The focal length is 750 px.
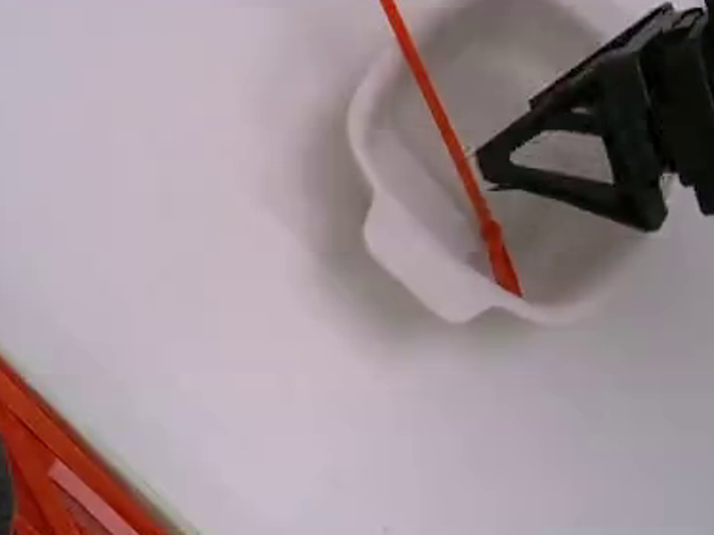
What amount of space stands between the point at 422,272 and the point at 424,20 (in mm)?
143

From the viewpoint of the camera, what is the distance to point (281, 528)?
0.279 meters

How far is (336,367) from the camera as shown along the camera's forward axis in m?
0.310

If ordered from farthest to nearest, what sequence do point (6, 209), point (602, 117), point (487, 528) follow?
point (487, 528)
point (6, 209)
point (602, 117)

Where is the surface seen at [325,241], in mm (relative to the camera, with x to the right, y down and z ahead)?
(-14, -12, 331)

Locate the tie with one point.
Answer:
(419, 85)

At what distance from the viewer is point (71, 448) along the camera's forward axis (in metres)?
0.250

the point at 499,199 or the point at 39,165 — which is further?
the point at 499,199

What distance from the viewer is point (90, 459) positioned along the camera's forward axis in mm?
252

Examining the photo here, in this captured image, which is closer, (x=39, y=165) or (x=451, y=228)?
(x=39, y=165)

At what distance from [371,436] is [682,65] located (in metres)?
0.181

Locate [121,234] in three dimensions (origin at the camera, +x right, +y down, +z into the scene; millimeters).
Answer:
(-93, -14, 297)

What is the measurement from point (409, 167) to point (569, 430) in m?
0.143

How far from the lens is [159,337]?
28.7 cm

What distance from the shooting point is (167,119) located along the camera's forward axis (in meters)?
0.323

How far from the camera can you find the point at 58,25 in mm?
320

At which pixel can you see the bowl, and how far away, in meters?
(405, 258), 0.294 meters

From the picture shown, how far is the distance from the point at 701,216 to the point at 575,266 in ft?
0.411

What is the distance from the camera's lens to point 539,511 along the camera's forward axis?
0.321 m
